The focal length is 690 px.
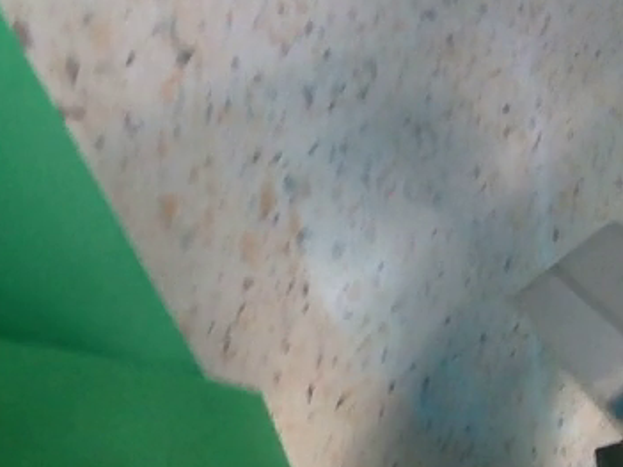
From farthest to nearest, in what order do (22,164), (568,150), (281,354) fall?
(568,150) > (281,354) > (22,164)

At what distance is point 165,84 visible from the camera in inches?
3.98

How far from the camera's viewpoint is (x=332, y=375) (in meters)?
0.13

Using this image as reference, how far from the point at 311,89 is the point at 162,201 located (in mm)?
37

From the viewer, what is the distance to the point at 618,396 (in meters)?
0.09

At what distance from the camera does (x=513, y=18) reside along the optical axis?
17.6cm

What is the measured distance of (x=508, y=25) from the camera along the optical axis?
0.17 m

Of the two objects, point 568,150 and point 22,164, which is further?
point 568,150

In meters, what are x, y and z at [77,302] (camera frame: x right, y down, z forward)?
(-0.031, 0.009, 0.090)

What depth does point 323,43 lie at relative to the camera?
12.6 cm

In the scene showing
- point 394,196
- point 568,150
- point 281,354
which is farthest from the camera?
point 568,150

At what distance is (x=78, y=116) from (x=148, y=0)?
0.02 m

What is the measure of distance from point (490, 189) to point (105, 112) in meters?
0.10

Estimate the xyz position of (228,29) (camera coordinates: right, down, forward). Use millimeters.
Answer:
(-13, -31, 110)

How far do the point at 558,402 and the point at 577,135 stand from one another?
0.08 m

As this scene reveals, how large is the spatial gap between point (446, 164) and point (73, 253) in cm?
9.1

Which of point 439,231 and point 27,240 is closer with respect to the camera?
point 27,240

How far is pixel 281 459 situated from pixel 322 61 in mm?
70

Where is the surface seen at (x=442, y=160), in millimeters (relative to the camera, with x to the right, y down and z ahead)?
(29, -16, 155)

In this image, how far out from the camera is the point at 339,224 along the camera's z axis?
12.9cm

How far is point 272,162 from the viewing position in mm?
116

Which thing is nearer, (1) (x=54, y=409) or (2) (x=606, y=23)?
(1) (x=54, y=409)

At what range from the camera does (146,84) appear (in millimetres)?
99
